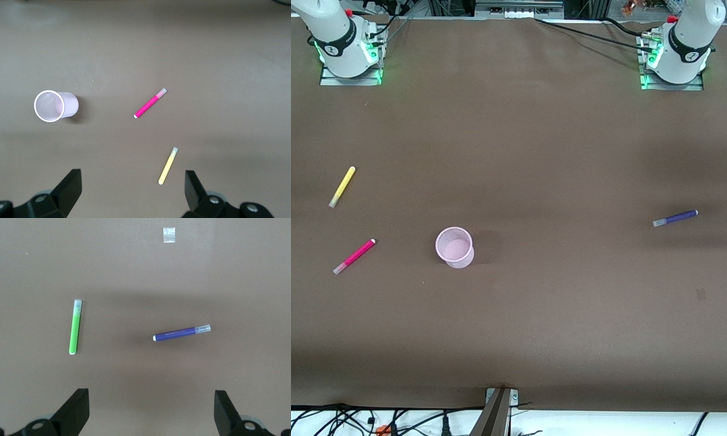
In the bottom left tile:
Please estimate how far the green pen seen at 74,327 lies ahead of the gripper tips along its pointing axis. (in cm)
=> approximately 32.7cm
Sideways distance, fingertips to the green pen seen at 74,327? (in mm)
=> left 203mm
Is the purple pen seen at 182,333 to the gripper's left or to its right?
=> right
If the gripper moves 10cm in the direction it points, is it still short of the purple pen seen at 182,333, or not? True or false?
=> true
